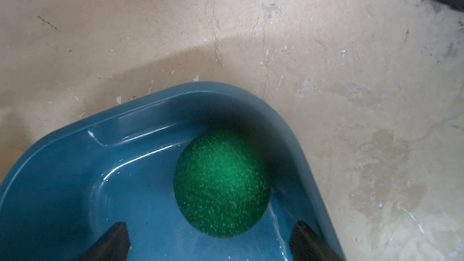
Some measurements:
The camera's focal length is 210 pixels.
My hand camera: how far up or down to the green glitter ball from my aim?
You need 1.0 cm up.
In order to align with the round-cornered teal plastic bin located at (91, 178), should the arm translate left or right?
Left.
How much more forward travel do the fingers need to be level with the round-cornered teal plastic bin?
Still 5.8 cm.
Give the horizontal offset in the image from the fingertips to the green glitter ball.
From here, 0.7 cm to the right.
